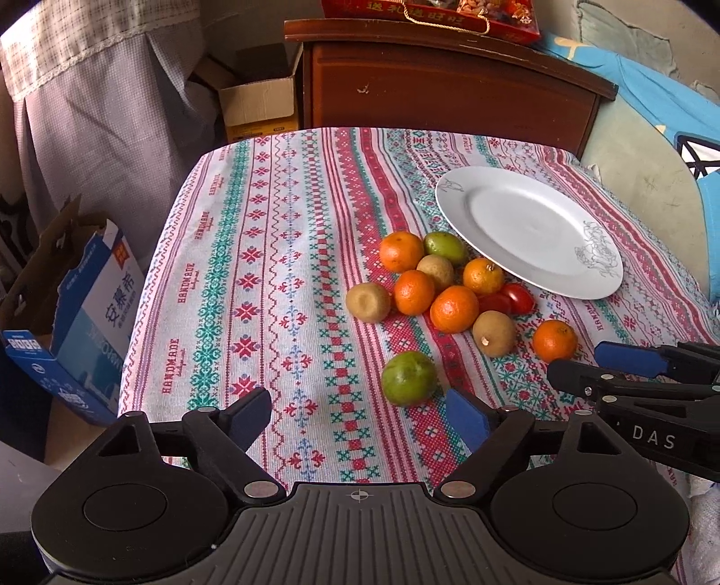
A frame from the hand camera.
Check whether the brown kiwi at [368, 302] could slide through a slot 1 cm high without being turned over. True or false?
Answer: false
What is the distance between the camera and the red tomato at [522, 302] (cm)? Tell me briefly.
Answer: Looking through the camera, the red tomato at [522, 302] is about 22.2 cm away.
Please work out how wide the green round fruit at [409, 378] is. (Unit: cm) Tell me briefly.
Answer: The green round fruit at [409, 378] measures 2.9 cm across.
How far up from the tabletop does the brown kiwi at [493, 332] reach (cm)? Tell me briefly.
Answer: As it sits, the brown kiwi at [493, 332] is 2.3 cm tall.
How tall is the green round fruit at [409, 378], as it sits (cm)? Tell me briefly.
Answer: As it sits, the green round fruit at [409, 378] is 2.8 cm tall.
